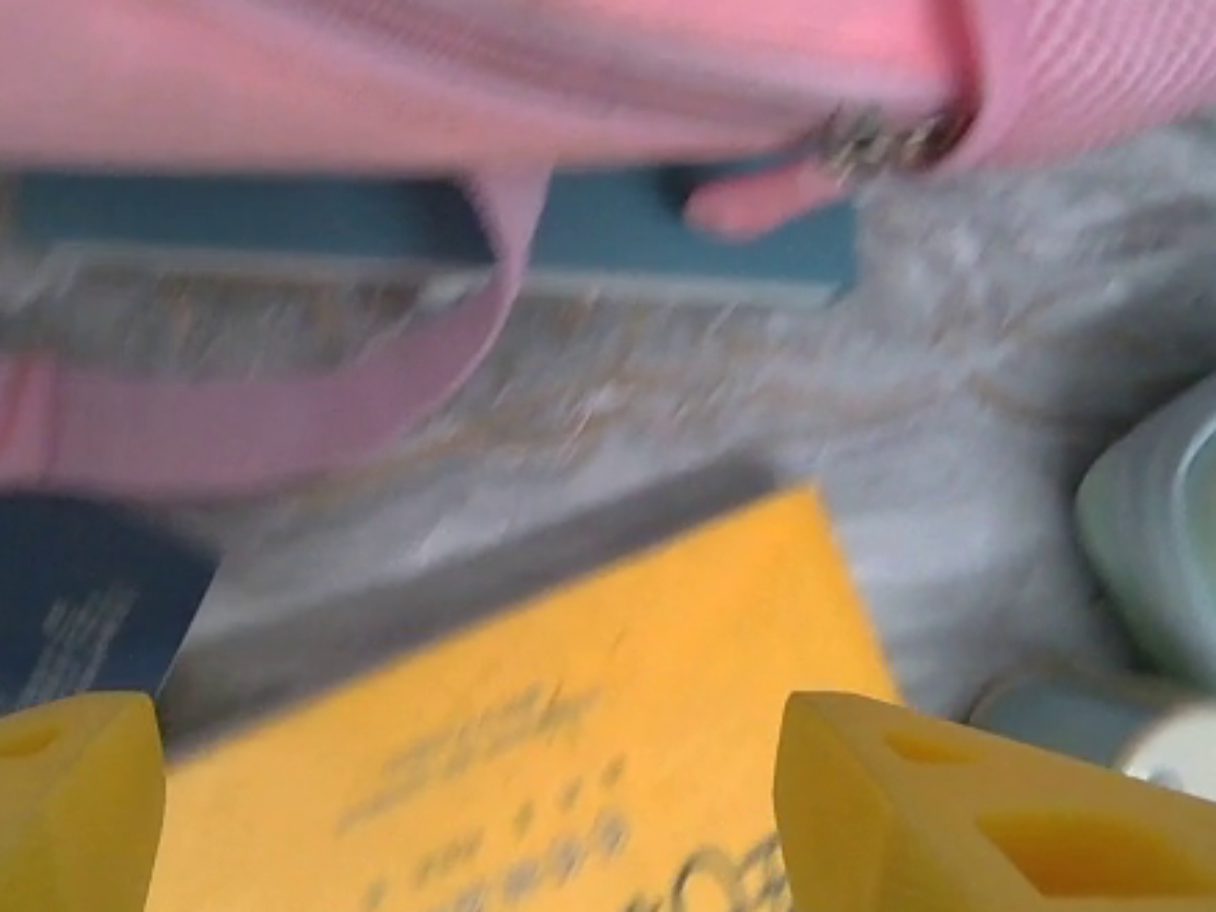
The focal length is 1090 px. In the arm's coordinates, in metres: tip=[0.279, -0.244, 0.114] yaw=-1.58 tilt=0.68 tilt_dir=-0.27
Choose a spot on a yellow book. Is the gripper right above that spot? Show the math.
Yellow book: at (523, 764)
Going straight down, the gripper lands at: (365, 673)
Gap right in the picture ~ 0.025 m
Gap up in the picture ~ -0.015 m
Picture right, in the arm's axes = (cos(yaw), sin(yaw)) = (cos(-1.58), sin(-1.58)) = (-0.009, -1.000)
Picture up, in the arm's axes = (-sin(yaw), cos(yaw)) = (1.000, -0.009)
Move = gap right * picture right + gap up * picture up = 0.025 * (-0.009, -1.000) + (-0.015) * (1.000, -0.009) = (-0.015, -0.025) m
Target = tip + move = (0.279, -0.244) + (-0.015, -0.025) = (0.264, -0.269) m
Distance to move = sqrt((-0.015)**2 + (-0.025)**2) = 0.029 m
Lined up (within 0.02 m)? 0.029 >= 0.02, so no
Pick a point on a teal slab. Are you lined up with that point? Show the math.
Teal slab: at (277, 222)
Going straight down, the gripper lands at: (365, 673)
Gap right in the picture ~ -0.016 m
Gap up in the picture ~ 0.073 m
Picture right, in the arm's axes = (cos(yaw), sin(yaw)) = (cos(-1.58), sin(-1.58)) = (-0.009, -1.000)
Picture up, in the arm's axes = (-sin(yaw), cos(yaw)) = (1.000, -0.009)
Move = gap right * picture right + gap up * picture up = -0.016 * (-0.009, -1.000) + 0.073 * (1.000, -0.009) = (0.073, 0.015) m
Target = tip + move = (0.279, -0.244) + (0.073, 0.015) = (0.352, -0.229) m
Distance to move = sqrt(0.073**2 + 0.015**2) = 0.075 m
Lined up (within 0.02 m)? 0.075 >= 0.02, so no
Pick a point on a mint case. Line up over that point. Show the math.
Mint case: at (1214, 526)
Going straight down, the gripper lands at: (365, 673)
Gap right in the picture ~ 0.143 m
Gap up in the picture ~ 0.022 m
Picture right, in the arm's axes = (cos(yaw), sin(yaw)) = (cos(-1.58), sin(-1.58)) = (-0.009, -1.000)
Picture up, in the arm's axes = (-sin(yaw), cos(yaw)) = (1.000, -0.009)
Move = gap right * picture right + gap up * picture up = 0.143 * (-0.009, -1.000) + 0.022 * (1.000, -0.009) = (0.021, -0.143) m
Target = tip + move = (0.279, -0.244) + (0.021, -0.143) = (0.300, -0.387) m
Distance to move = sqrt(0.021**2 + (-0.143)**2) = 0.145 m
Lined up to begin with (within 0.02 m)? 0.145 >= 0.02, so no
